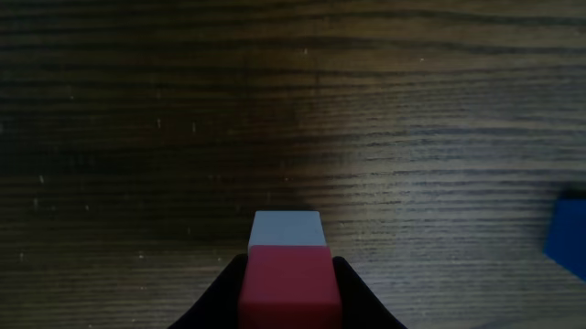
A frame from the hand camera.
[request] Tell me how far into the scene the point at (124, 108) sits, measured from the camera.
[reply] Somewhere near 4.4 inches.
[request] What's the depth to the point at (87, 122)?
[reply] Somewhere near 4.4 inches.
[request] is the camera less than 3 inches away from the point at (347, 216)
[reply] No
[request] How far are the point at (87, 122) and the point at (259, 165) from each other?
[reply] Best guess: 2.6 inches.
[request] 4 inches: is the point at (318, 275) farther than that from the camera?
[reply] No
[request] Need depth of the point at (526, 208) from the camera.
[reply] 4.8 inches from the camera.
